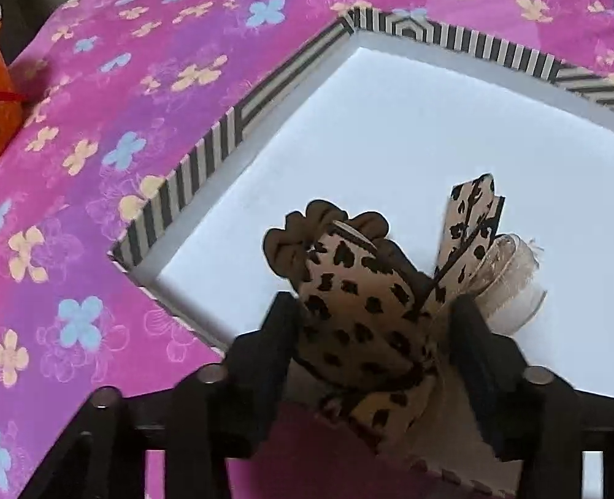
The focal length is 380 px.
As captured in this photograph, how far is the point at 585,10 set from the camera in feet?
0.793

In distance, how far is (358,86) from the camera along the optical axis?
0.754 ft

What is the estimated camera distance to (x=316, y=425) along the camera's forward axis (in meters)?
0.142

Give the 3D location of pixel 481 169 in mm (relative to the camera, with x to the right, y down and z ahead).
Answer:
(92, -42, 182)

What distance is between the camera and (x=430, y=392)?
114 mm

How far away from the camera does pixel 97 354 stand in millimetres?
175

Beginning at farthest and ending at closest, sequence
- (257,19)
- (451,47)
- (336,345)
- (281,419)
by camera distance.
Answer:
(257,19)
(451,47)
(281,419)
(336,345)

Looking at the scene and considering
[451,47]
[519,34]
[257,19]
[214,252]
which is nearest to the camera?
[214,252]

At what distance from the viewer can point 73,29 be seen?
1.291ft

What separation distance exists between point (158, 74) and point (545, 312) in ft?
1.116

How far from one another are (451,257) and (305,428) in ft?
0.296

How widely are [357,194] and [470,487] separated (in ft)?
0.471

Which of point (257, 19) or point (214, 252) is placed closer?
point (214, 252)

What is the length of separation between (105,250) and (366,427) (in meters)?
0.180

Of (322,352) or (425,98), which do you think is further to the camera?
(425,98)

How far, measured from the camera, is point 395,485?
0.124m

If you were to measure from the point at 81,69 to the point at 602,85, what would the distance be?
484 millimetres

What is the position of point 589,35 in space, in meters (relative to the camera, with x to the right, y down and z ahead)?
(0.241, -0.185, 0.221)

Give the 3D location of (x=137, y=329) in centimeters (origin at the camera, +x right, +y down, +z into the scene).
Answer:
(-8.8, 4.2, 17.8)

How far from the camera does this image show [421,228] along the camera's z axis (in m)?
0.173

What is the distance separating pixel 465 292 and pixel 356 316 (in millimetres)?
49

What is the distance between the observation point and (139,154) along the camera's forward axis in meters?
0.244

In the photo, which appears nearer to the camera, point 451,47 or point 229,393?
point 229,393
